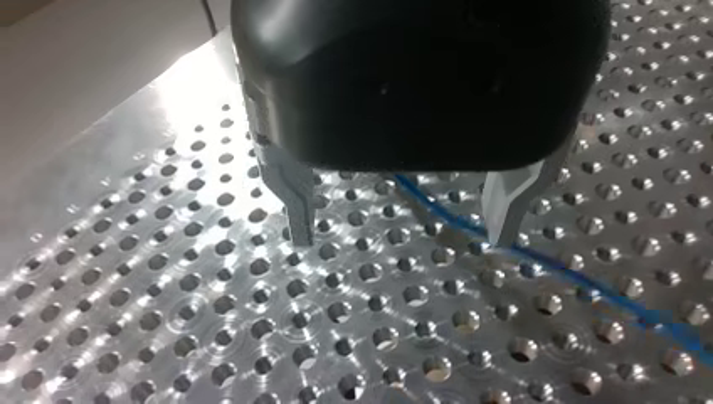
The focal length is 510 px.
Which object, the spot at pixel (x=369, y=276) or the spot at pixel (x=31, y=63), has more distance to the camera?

The spot at pixel (x=31, y=63).

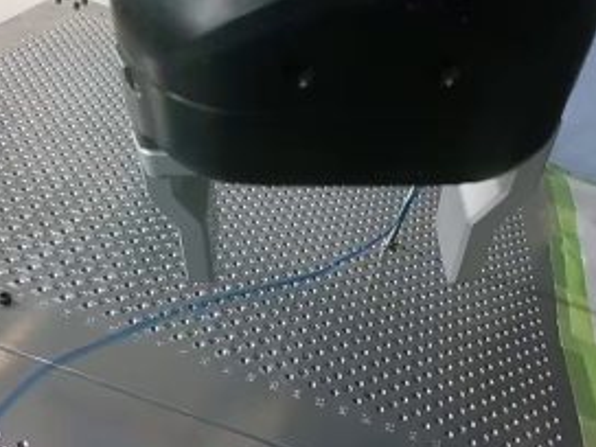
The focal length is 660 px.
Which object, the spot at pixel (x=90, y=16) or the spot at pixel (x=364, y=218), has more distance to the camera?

The spot at pixel (x=90, y=16).

